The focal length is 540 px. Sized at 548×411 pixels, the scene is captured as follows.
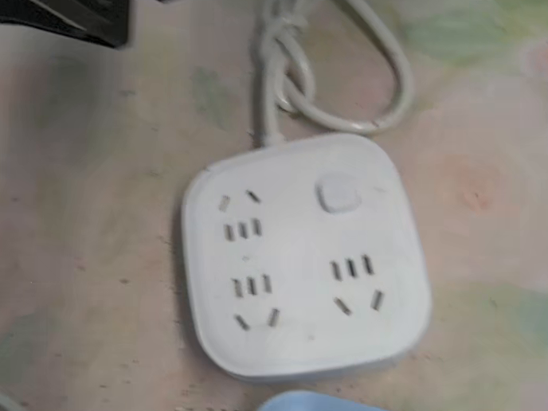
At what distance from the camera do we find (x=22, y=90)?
1.097 ft

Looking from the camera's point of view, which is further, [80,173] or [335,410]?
[80,173]

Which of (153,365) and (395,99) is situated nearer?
(153,365)

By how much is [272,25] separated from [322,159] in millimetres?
83

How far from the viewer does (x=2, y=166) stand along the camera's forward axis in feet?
1.03

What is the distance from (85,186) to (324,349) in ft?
0.54

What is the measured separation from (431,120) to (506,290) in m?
0.08

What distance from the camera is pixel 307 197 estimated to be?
25.4cm

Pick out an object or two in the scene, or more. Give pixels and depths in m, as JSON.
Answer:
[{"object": "white square socket block", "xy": [305, 257], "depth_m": 0.244}]

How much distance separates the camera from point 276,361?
0.758 ft

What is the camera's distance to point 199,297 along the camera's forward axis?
0.797ft

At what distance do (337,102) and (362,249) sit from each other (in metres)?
0.09

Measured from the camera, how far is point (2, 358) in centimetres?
27.2

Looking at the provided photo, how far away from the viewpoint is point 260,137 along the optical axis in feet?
1.00

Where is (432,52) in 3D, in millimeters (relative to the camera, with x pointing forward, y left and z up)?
(311, -77, 74)

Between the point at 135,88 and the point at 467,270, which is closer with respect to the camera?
the point at 467,270

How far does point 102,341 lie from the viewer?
27.0 cm

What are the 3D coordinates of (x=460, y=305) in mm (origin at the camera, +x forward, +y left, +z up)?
(264, -78, -42)
